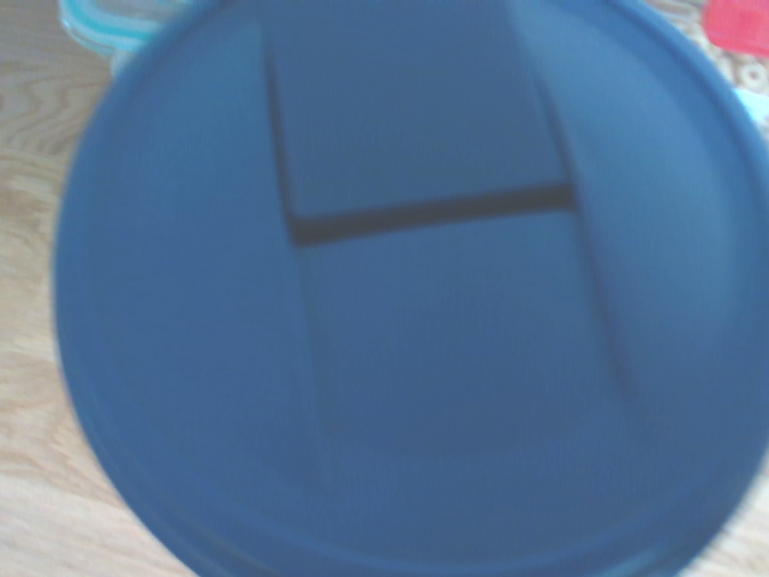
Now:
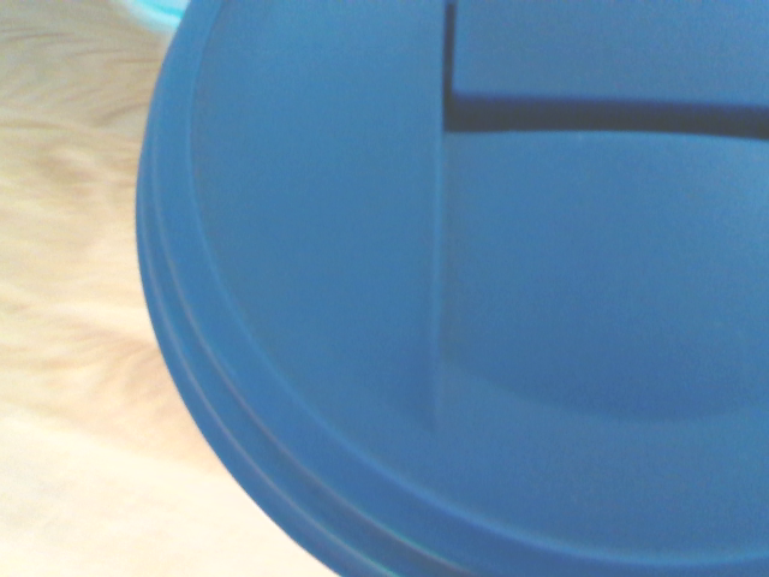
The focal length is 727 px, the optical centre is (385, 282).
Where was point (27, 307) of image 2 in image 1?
out of view
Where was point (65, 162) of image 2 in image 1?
[15, 194]
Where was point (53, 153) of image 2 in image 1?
[3, 185]
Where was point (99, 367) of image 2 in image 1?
[48, 407]
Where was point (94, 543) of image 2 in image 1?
out of view
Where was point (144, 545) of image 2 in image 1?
out of view
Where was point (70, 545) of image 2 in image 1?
out of view
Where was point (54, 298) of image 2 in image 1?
[3, 336]
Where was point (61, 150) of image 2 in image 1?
[12, 182]
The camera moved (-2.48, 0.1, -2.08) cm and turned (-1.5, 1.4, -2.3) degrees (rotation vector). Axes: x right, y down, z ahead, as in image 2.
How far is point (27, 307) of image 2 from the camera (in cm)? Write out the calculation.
Match in image 1: out of view, so can't triangulate
Depth by eye ≈ 35.1 cm
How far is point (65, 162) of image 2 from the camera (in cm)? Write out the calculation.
Match in image 1: (15, 194)
Lens distortion: small
With the camera's turn undone = (15, 194) rotated by (1.5, -1.4, 2.3) degrees = (-5, 158)
Parallax in x = -5 − 65 = -70 px
Pixels from centre = -5 − 385 = -390 px
Depth = (focal length × move right − pixels from centre × move ahead) / parallax = (727 × (-2.48) − (-390) × (-2.08)) / (-70) = (-1802.96 − 811.2) / (-70) = -2614.16 / (-70) = 37.3 cm
